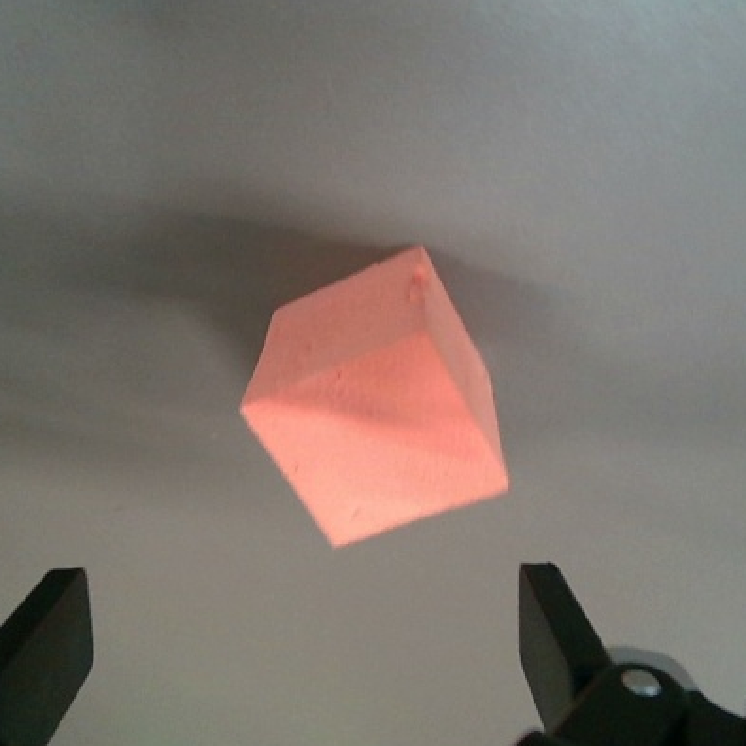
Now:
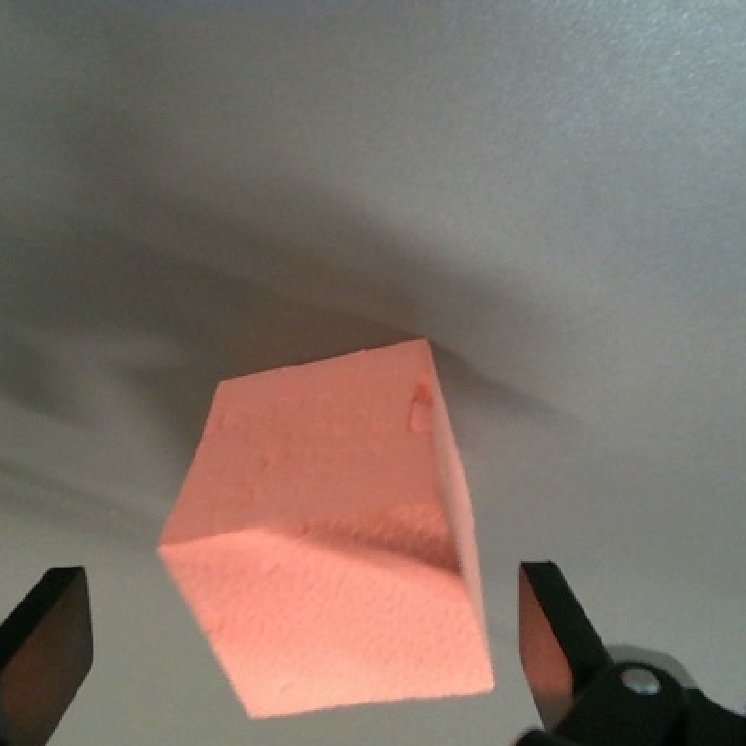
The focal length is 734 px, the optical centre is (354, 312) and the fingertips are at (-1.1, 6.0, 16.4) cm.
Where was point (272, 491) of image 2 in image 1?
[315, 359]
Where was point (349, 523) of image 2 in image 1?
[370, 362]
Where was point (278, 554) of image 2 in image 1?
[324, 396]
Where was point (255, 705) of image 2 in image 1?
[335, 532]
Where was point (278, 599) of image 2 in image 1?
[335, 438]
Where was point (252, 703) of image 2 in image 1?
[332, 531]
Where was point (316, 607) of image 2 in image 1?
[363, 441]
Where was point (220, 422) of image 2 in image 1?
[276, 332]
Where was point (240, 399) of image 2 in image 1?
[289, 315]
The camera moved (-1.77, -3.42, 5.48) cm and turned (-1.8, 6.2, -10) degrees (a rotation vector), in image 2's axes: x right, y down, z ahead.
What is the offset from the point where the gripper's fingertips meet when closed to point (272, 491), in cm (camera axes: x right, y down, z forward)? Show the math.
In image 1: (315, 359)
Lens distortion: small
Corrected for the turn = (315, 359) rotated by (1.8, -6.2, 10) degrees = (229, 322)
Disparity in y = 322 - 491 = -169 px
Pixels from centre = 322 - 312 = 10 px
Depth = (focal length · move down - pixels from centre · move ahead) / disparity = (734 · (-3.42) - 10 · 5.48) / (-169) = (-2510.28 - 54.8) / (-169) = -2565.08 / (-169) = 15.2 cm
Right of the camera = (x - centre x) · depth / focal length = (272 - 354) · 15.2 / 734 = -1.7 cm
Down from the camera = (y - centre y) · depth / focal length = (491 - 312) · 15.2 / 734 = 3.7 cm
From the fingertips = (right, down, depth) - fingertips = (-1.7, 3.7, 15.2) - (-1.1, 6.0, 16.4) = (-0.6, -2.3, -1.2) cm
Is that point where the fingertips would close? no
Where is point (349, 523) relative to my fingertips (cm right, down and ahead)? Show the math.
In image 1: (370, 362)
Lens distortion: small
Corrected for the turn = (370, 362) rotated by (1.8, -6.2, 10) degrees = (284, 334)
Disparity in y = 334 - 523 = -189 px
Pixels from centre = 334 - 312 = 22 px
Depth = (focal length · move down - pixels from centre · move ahead) / disparity = (734 · (-3.42) - 22 · 5.48) / (-189) = (-2510.28 - 120.56) / (-189) = -2630.84 / (-189) = 13.9 cm
Right of the camera = (x - centre x) · depth / focal length = (349 - 354) · 13.9 / 734 = -0.1 cm
Down from the camera = (y - centre y) · depth / focal length = (523 - 312) · 13.9 / 734 = 4.0 cm
From the fingertips = (right, down, depth) - fingertips = (-0.1, 4.0, 13.9) - (-1.1, 6.0, 16.4) = (1.0, -2.0, -2.5) cm
Is that point where the fingertips would close? no
